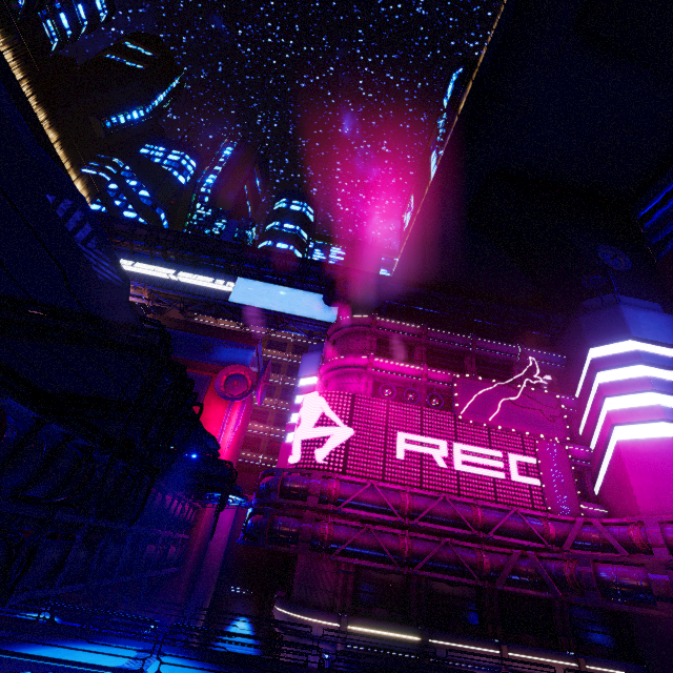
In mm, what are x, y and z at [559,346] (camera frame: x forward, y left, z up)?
(35188, -23367, -1045)

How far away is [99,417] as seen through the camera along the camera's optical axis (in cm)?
938

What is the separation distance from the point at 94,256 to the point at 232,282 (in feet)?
127

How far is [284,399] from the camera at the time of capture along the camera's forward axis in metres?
58.8

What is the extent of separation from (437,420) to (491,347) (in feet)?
35.9

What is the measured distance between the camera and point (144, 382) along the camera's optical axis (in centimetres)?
530

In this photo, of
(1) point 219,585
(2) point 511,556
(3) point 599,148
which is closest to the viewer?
(2) point 511,556

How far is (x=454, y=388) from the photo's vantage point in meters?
29.1

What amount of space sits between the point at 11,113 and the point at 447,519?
26.3 meters

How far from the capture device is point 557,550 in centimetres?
2222

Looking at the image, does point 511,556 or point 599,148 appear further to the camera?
point 599,148

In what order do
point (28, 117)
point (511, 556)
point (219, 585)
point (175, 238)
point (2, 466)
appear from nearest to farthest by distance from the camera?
point (2, 466), point (511, 556), point (219, 585), point (175, 238), point (28, 117)

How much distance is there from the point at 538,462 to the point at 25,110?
338ft

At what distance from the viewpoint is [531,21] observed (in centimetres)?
3772

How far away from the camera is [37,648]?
36.0ft

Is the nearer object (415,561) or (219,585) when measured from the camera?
(415,561)

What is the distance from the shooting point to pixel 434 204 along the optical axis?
60.0 m

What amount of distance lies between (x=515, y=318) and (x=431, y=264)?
84.8ft

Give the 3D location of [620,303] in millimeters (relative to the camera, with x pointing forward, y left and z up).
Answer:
(32344, -27341, 3184)

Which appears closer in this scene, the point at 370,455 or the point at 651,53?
the point at 370,455

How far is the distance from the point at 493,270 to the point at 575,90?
99.5 feet

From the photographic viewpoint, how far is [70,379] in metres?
8.06

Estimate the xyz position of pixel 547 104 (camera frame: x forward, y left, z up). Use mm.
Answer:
(42594, -26688, 29350)
